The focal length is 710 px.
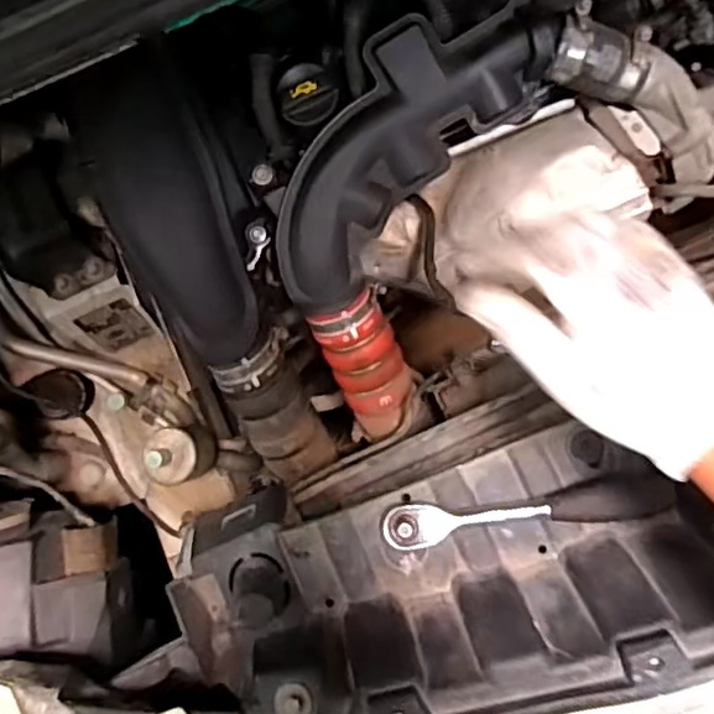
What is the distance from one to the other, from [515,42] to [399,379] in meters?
0.299

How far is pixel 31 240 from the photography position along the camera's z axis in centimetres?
65.2

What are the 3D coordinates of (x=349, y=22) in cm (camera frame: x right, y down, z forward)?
(-0.7, -27.1, 54.3)

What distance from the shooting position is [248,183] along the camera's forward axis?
1.943 ft

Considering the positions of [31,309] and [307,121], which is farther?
[31,309]

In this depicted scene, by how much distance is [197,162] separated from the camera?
1.745 ft

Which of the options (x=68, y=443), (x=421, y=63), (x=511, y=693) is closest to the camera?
(x=511, y=693)

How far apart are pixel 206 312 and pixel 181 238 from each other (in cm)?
6.5

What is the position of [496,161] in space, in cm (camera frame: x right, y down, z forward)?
(12.0, -17.1, 60.1)

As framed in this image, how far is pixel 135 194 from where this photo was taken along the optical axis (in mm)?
532

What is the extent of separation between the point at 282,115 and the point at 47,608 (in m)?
0.439

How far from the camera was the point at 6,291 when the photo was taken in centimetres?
74.7

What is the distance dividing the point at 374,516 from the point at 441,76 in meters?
0.336

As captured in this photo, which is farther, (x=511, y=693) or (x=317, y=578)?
(x=317, y=578)

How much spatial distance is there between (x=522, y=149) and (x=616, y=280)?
285 mm

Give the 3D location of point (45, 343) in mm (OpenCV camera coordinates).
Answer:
(-359, -19, 804)

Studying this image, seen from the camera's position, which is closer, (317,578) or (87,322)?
(317,578)

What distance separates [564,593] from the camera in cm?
50.8

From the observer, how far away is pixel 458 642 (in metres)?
0.497

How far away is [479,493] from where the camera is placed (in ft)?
1.748

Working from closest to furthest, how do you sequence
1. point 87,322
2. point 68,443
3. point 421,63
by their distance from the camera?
1. point 421,63
2. point 87,322
3. point 68,443

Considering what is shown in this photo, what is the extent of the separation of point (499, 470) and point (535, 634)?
4.13 inches

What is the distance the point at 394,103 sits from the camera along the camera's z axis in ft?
1.796
